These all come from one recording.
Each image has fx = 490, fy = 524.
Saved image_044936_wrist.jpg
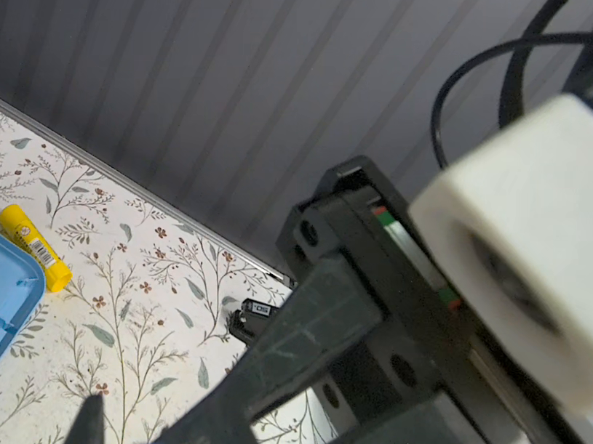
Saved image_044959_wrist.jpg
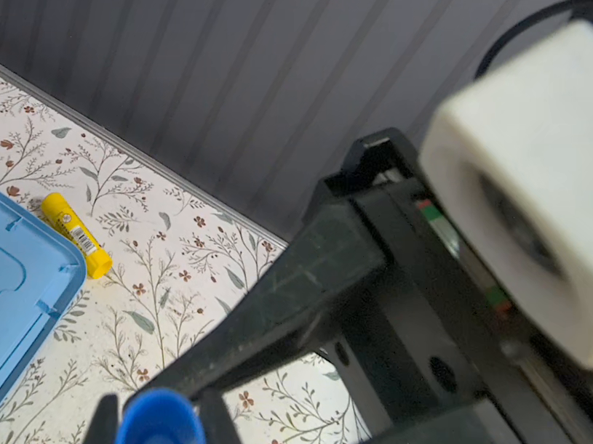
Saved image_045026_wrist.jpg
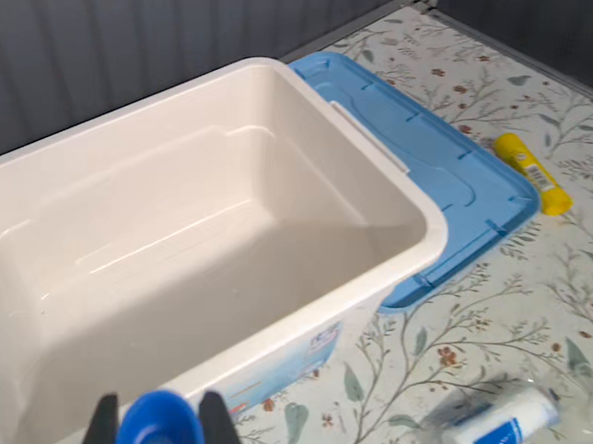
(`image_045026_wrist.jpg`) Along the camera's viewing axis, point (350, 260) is 47.3 centimeters out.
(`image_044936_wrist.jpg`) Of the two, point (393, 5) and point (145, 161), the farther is point (145, 161).
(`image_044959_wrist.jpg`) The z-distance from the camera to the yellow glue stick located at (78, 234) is 46.3 centimeters.
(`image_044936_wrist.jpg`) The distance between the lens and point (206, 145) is 68.2 centimeters.
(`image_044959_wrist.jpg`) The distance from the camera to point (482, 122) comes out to 8.1 centimeters.
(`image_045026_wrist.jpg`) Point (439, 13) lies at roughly 88.0 centimeters from the camera.
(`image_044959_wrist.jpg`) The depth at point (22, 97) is 57.8 centimeters.
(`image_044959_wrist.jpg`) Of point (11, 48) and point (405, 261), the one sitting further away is point (11, 48).
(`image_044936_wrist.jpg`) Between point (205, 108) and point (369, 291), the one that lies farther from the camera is point (205, 108).
